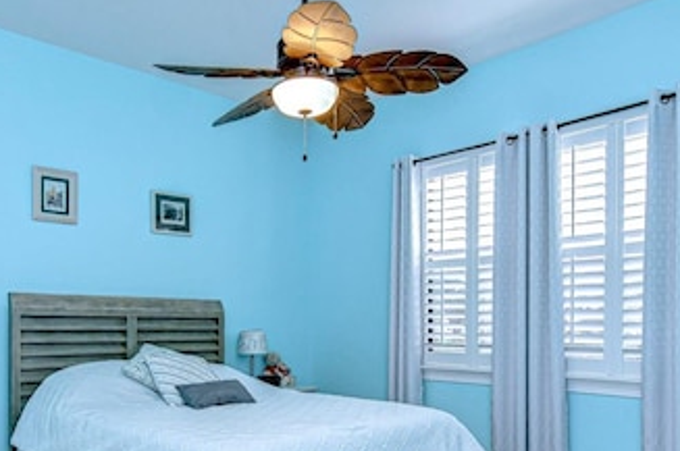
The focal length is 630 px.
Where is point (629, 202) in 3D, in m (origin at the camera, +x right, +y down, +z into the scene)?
(1.54, -0.10, 3.76)

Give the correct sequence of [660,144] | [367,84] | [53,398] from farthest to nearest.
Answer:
1. [660,144]
2. [53,398]
3. [367,84]

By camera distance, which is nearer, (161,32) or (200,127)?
(161,32)

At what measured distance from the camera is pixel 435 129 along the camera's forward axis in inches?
181

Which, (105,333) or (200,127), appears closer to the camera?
(105,333)

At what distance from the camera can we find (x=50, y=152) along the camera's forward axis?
12.4 ft

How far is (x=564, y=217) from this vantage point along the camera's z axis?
395 centimetres

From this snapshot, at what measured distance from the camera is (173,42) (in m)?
3.90

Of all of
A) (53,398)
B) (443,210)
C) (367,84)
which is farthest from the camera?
(443,210)

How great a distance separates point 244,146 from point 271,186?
38 cm

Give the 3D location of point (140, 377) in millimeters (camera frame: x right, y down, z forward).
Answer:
(-1100, 832, 3301)

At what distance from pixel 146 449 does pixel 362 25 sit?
8.65ft

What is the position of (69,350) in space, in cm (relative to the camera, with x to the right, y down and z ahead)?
(-162, 74, 356)

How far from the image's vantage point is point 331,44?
2.23 m

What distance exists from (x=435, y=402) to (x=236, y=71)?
284cm

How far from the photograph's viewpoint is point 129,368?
3.36 metres

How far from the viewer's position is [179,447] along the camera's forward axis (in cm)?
213

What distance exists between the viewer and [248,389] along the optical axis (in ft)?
11.5

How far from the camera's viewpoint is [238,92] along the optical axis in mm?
4633

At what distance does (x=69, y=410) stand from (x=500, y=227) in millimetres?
2739

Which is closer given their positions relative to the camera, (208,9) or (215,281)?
(208,9)

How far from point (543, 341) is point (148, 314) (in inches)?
95.1

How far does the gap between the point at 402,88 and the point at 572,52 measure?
188cm
